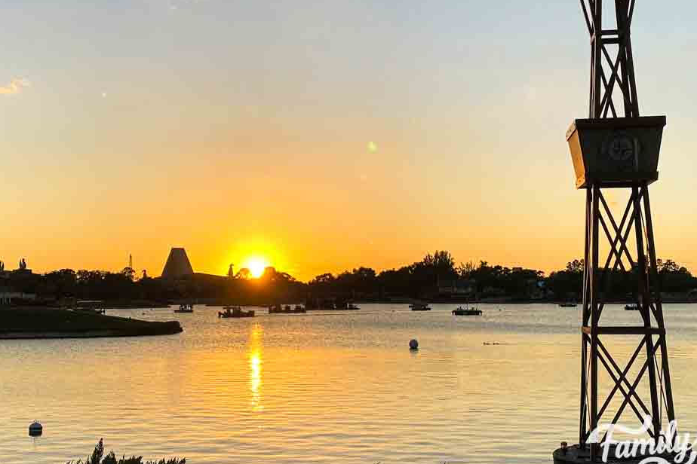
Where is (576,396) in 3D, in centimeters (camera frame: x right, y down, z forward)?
(1185, 858, 4538)

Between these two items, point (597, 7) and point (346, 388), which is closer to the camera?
point (597, 7)

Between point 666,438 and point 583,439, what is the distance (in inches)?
61.8

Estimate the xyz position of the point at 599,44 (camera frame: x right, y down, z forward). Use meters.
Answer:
(5.10, -3.83, 17.84)

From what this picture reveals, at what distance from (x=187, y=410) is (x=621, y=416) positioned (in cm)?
1915

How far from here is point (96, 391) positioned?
153ft

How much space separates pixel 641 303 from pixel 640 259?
4.20 ft

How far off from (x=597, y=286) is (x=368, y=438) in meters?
15.4

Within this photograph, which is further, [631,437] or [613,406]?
[613,406]

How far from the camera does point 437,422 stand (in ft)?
115

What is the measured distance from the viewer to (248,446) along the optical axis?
29006mm

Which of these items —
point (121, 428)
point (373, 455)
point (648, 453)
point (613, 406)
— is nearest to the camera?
point (648, 453)

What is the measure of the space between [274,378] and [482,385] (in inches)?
559

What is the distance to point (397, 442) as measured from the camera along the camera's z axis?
98.5 ft

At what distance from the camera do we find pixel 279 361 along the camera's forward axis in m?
75.9

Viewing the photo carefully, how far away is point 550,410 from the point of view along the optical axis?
39.5m

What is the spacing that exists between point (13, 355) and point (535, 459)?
199ft

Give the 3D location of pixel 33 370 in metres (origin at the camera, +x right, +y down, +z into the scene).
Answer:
(-22.07, 9.70, 59.85)

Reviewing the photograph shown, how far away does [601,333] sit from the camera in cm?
1753

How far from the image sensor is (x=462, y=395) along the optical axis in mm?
46243

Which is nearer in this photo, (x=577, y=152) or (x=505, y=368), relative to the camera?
(x=577, y=152)

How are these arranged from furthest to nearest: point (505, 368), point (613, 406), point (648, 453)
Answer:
point (505, 368)
point (613, 406)
point (648, 453)

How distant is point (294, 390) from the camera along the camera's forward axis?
49671 millimetres
